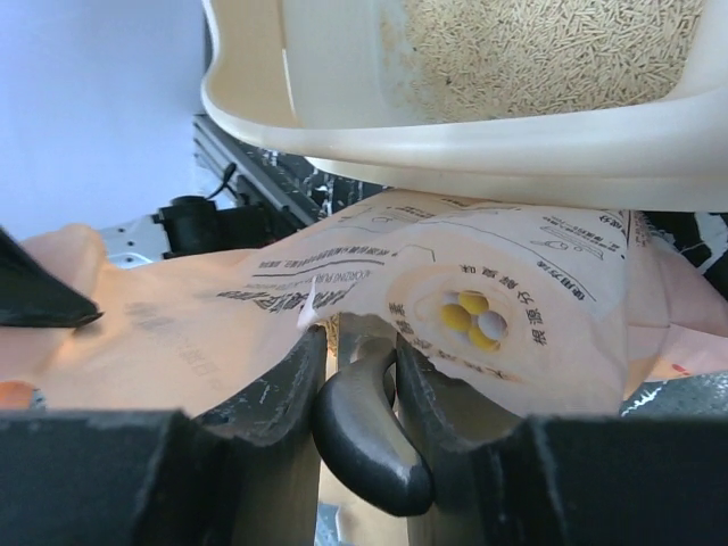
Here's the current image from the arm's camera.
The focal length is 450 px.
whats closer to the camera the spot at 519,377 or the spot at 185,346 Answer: spot at 519,377
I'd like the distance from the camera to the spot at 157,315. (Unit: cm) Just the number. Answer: 17.6
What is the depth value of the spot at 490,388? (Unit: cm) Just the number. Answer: 12.6
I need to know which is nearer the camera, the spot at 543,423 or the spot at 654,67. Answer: spot at 543,423
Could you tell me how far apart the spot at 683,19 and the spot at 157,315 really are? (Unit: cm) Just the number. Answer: 26.6
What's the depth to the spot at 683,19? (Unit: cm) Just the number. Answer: 20.3
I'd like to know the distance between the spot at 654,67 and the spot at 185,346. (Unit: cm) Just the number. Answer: 25.1
